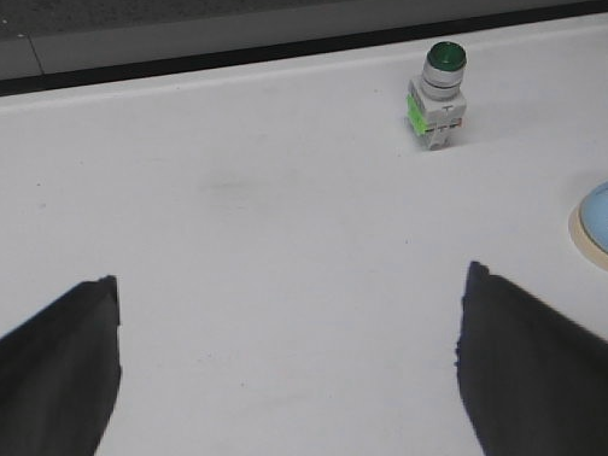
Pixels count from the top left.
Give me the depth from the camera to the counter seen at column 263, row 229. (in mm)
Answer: 405 mm
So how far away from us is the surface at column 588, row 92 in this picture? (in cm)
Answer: 47.5 cm
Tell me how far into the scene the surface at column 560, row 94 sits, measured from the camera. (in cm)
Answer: 47.4 cm
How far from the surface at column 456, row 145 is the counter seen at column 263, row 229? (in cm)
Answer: 16.1 cm
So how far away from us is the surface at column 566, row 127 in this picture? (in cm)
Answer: 45.5 cm
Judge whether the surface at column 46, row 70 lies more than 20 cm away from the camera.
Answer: yes
